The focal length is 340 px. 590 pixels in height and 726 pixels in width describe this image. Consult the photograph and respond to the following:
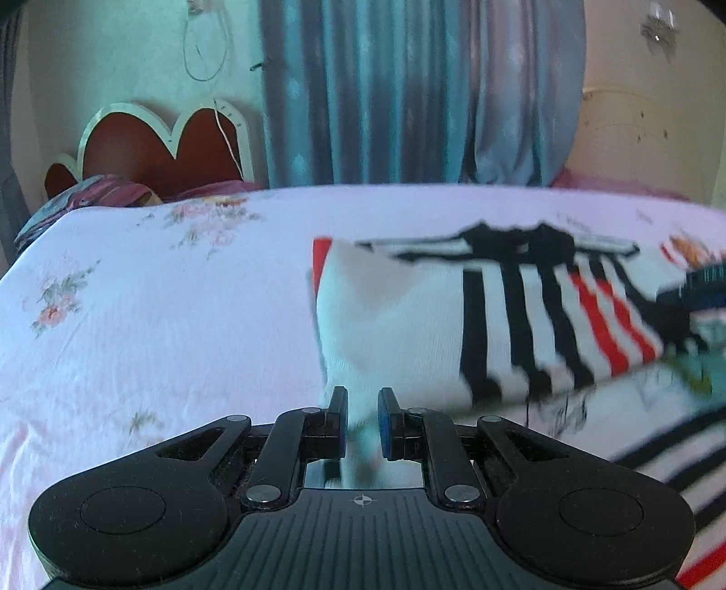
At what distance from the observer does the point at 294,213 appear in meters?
0.448

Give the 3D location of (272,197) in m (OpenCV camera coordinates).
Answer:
(-0.140, -0.181, 0.499)

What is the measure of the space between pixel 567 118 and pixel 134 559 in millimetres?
1824

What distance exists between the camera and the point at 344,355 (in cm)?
22.8

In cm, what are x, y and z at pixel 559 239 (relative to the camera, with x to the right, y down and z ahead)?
(24.5, -9.1, 36.5)

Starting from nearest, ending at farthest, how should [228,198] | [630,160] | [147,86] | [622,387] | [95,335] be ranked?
[622,387] < [95,335] < [228,198] < [147,86] < [630,160]

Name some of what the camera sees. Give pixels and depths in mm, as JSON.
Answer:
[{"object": "floral bedsheet", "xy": [136, 295], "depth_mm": 305}]

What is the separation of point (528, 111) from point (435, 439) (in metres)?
1.667

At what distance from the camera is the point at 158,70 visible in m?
1.104

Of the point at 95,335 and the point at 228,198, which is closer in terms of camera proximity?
the point at 95,335

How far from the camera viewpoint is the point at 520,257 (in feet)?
1.101

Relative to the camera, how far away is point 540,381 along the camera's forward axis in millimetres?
198

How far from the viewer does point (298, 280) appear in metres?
0.324

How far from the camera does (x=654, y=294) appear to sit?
271mm

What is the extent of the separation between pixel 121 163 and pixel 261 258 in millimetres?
1647

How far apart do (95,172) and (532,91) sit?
2.259 meters

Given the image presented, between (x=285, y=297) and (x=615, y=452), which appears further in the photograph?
(x=285, y=297)

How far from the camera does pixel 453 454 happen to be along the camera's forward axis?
0.249 feet
